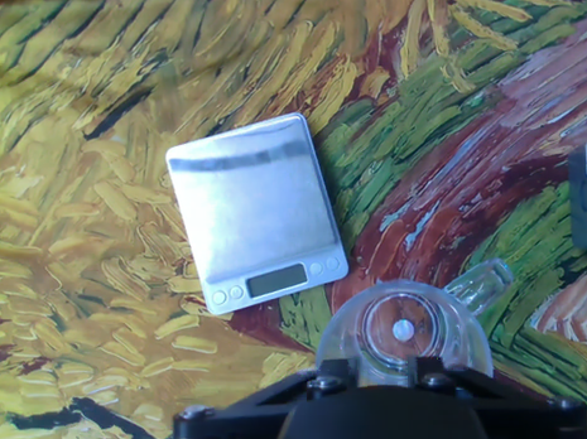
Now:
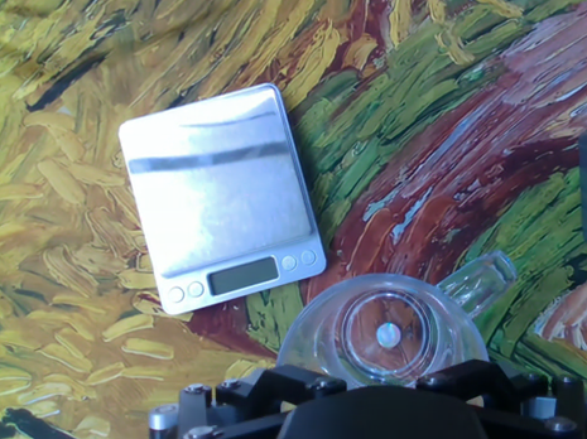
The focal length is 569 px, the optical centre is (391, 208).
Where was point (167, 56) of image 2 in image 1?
[206, 89]
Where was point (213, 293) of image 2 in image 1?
[251, 295]
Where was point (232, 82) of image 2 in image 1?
[264, 111]
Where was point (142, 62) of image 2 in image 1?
[184, 95]
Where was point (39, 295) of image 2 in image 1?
[99, 300]
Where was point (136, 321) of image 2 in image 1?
[184, 320]
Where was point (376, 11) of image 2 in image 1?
[388, 47]
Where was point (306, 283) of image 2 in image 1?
[330, 285]
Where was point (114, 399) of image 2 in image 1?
[165, 388]
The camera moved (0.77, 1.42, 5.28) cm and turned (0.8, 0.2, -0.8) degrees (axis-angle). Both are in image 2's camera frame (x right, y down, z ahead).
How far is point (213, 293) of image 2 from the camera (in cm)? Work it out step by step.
Match in image 1: (251, 295)
Lens distortion: small
With the camera's turn undone = (251, 295) rotated by (-0.8, -0.2, 0.8) degrees = (247, 301)
Parallax in x = 247 - 213 = 34 px
Pixels from centre = 247 - 391 = -144 px
Depth = (focal length × move right - pixels from centre × move ahead) / parallax = (569 × 0.77 - (-144) × 5.28) / 34 = (438.13 - (-760.32)) / 34 = 1198.45 / 34 = 35.2 cm
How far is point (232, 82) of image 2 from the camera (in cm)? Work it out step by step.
Match in image 1: (264, 111)
Lens distortion: small
With the camera's turn undone = (264, 111) rotated by (-0.8, -0.2, 0.8) degrees = (264, 117)
Parallax in y = 117 - 82 = 35 px
Pixels from centre = 117 - 208 = -91 px
Depth = (focal length × move down - pixels from centre × move ahead) / parallax = (569 × 1.42 - (-91) × 5.28) / 35 = (807.98 - (-480.48)) / 35 = 1288.46 / 35 = 36.8 cm
